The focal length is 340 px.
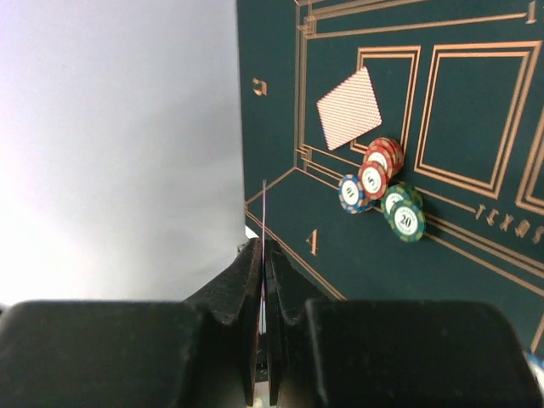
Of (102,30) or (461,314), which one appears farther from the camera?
(102,30)

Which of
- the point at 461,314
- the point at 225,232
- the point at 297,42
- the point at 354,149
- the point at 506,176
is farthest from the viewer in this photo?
the point at 225,232

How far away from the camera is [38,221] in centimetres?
60.9

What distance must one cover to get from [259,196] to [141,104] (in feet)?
0.919

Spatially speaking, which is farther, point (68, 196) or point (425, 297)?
point (68, 196)

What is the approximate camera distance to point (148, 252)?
28.75 inches

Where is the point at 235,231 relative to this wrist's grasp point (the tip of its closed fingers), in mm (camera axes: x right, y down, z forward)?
(-82, 51, 664)

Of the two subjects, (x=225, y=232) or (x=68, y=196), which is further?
(x=225, y=232)

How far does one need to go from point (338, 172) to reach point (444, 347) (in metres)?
0.396

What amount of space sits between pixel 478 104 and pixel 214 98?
524mm

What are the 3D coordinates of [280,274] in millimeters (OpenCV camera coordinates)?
(3, 21, 99)

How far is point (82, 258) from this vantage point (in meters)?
0.670

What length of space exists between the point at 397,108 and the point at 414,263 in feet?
0.507

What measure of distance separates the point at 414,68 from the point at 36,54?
562 mm

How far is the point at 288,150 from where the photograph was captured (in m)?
0.522

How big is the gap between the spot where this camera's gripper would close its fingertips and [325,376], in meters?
0.115

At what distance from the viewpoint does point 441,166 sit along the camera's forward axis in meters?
0.287

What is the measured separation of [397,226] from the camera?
320 mm

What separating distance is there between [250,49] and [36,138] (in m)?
0.395

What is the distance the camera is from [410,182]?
32.1 centimetres

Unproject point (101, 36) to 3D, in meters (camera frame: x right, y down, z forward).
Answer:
(-0.283, -0.278, 0.555)

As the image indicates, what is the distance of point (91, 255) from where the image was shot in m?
0.675

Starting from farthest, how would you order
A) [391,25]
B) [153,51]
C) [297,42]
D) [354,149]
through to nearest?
[153,51] > [297,42] > [354,149] > [391,25]

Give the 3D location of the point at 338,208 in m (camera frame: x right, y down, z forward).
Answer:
(0.088, 0.008, 0.433)

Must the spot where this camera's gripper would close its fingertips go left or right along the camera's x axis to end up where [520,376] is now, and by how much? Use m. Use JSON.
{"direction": "right", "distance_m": 0.025}

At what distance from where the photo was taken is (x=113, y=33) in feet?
1.840

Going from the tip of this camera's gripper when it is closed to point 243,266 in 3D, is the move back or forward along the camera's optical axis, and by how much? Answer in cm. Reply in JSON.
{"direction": "back", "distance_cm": 4.3}
